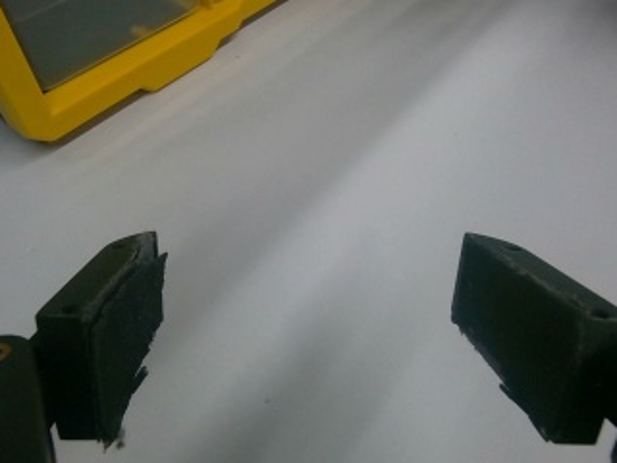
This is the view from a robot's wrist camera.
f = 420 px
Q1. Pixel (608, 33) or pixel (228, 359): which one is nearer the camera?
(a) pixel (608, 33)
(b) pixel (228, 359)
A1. b

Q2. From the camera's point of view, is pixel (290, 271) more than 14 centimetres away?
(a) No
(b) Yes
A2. b

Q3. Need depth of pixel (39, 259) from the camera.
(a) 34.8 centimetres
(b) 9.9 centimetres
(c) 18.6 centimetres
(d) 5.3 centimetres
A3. c

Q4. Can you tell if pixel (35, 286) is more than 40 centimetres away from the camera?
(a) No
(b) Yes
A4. a

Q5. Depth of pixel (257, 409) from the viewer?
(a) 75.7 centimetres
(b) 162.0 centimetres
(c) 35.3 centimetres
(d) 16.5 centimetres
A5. d

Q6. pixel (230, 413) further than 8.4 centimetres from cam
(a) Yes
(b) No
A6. a

